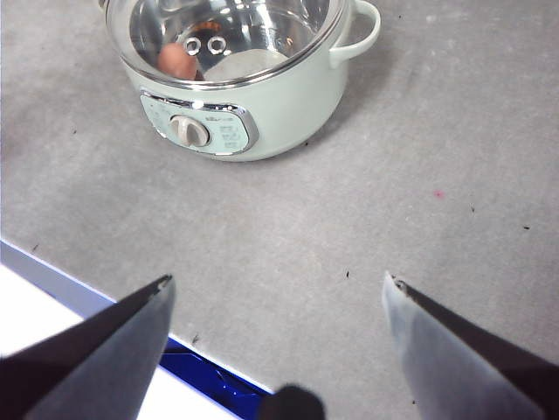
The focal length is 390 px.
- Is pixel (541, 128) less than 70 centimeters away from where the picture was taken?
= Yep.
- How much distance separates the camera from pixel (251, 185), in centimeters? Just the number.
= 44.9
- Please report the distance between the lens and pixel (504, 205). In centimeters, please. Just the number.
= 40.8
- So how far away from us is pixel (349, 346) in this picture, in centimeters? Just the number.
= 36.5
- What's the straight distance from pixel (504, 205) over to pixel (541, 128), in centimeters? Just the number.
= 11.1
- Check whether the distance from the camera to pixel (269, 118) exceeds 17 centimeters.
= Yep.
